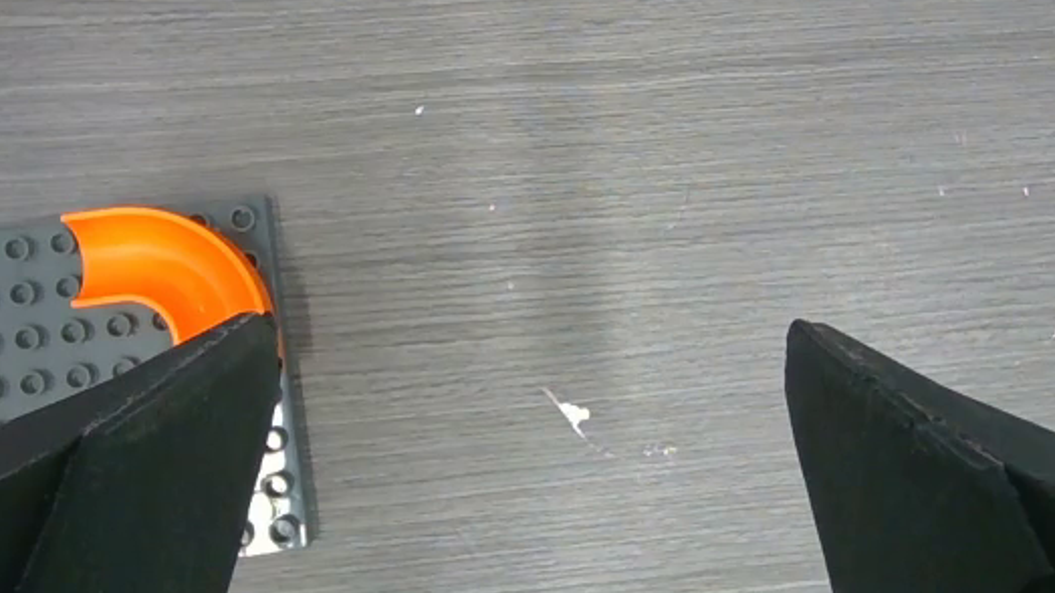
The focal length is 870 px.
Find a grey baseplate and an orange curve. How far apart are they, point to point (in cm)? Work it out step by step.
Grey baseplate: at (19, 349), depth ≈ 30.4 cm
Orange curve: at (162, 263), depth ≈ 29.6 cm
Difference across the image ≈ 6.3 cm
Depth difference = 30.4 − 29.6 = 0.8 cm
Distance = √(difference across the image² + depth difference²) = √(6.3² + 0.8²) = 6.4 cm
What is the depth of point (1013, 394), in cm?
33.5
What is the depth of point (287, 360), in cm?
32.0
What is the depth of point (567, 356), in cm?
32.7
